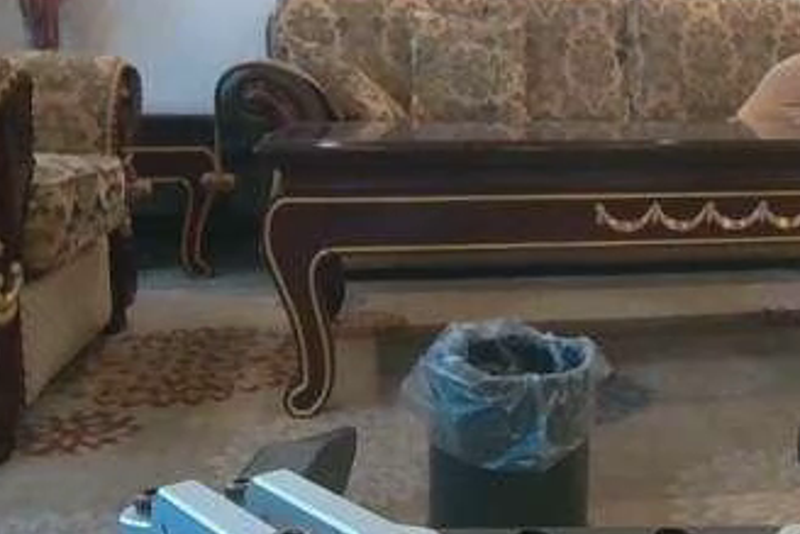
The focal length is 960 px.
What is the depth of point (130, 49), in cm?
358.6
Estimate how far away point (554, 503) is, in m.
1.272
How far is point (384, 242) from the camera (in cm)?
176.9
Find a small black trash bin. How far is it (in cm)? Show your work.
Location: (503, 393)
Edges: (428, 424), (591, 424)
Span in the image = 591 - 428 = 163 px
Real span ≈ 21.1 cm
Distance = focal length * real span / span in the image = 960 * 21.1 / 163 = 124.3 cm
